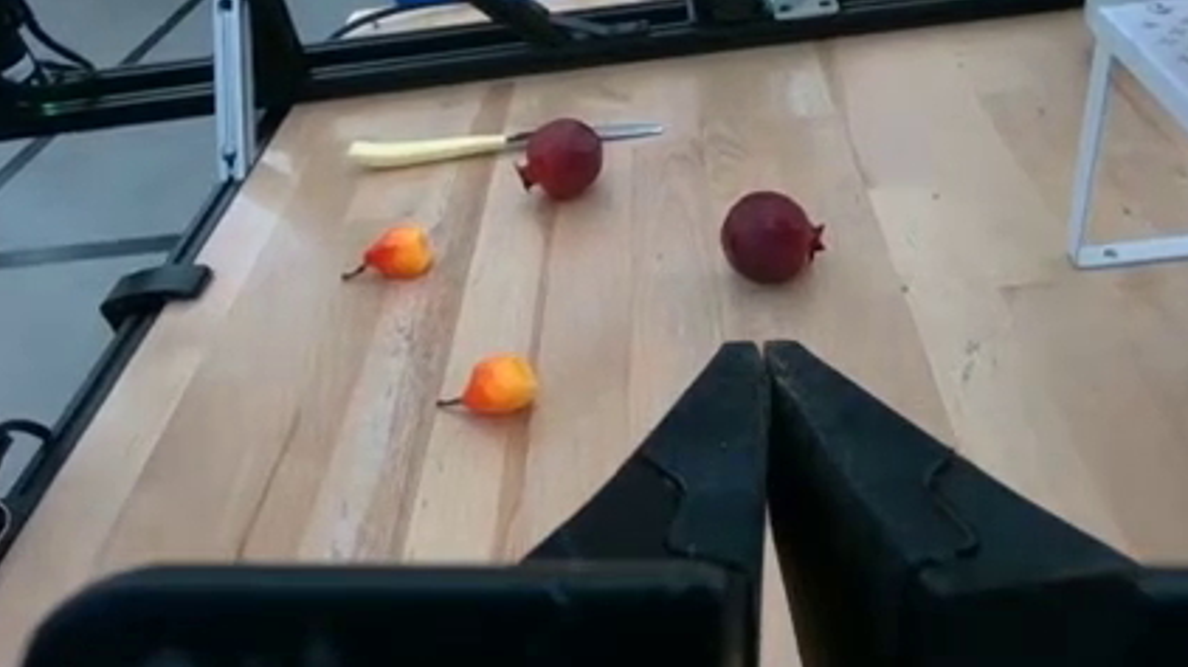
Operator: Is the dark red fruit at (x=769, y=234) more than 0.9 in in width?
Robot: yep
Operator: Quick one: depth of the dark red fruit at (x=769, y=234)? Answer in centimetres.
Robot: Relative to the camera, the dark red fruit at (x=769, y=234) sits at a depth of 46.3 cm.
